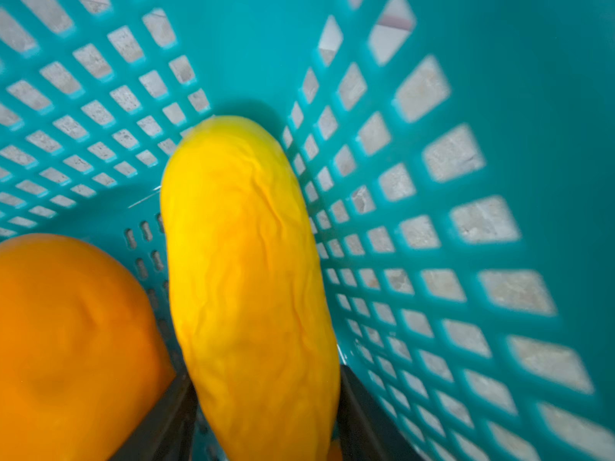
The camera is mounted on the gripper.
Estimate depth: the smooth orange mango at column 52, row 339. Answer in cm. 7.2
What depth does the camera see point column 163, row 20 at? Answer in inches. 2.8
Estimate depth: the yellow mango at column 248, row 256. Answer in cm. 7.4
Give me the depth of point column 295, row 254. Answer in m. 0.081
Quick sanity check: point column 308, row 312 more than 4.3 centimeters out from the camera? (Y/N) Y.
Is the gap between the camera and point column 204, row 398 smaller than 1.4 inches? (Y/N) N.
